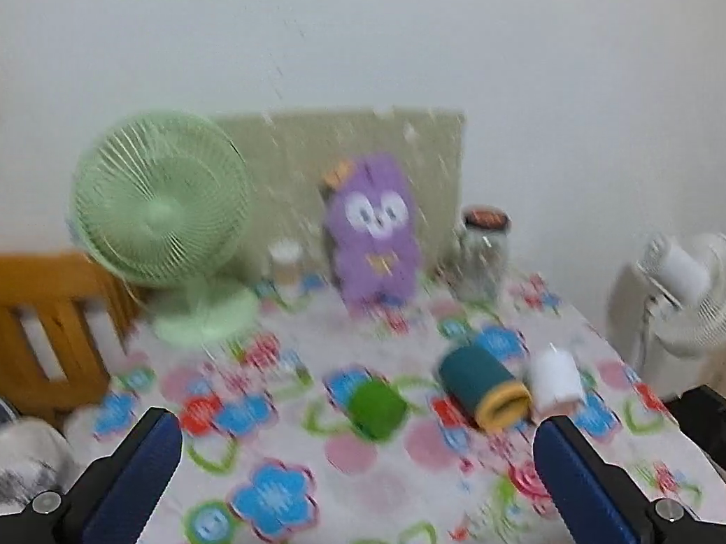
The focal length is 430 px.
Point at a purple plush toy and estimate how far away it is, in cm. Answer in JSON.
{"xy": [371, 210], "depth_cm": 63.7}
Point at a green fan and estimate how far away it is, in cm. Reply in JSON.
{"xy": [161, 197], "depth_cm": 43.3}
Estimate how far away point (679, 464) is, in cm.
36.1
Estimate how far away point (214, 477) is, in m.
0.391
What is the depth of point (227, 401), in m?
0.488
